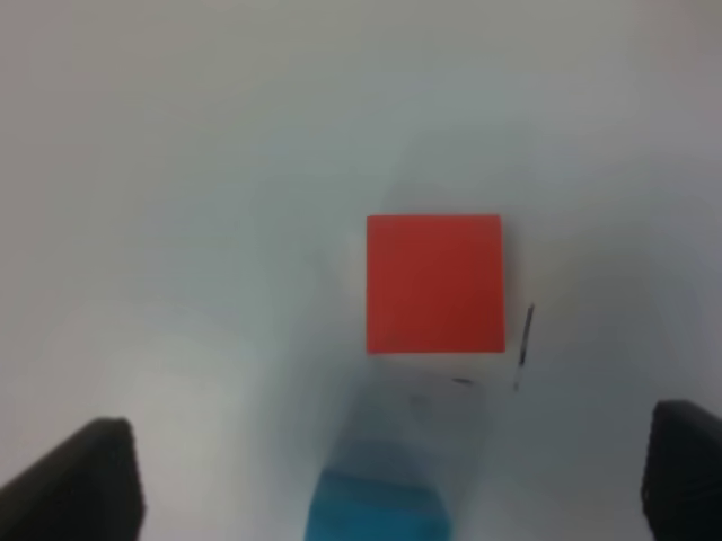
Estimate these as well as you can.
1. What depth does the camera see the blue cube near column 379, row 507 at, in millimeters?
roughly 190 millimeters
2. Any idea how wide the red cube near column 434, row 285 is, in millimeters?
roughly 39 millimeters
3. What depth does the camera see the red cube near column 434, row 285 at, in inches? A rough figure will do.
roughly 8 inches
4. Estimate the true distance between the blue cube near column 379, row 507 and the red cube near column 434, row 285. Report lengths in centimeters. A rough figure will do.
roughly 6 centimeters
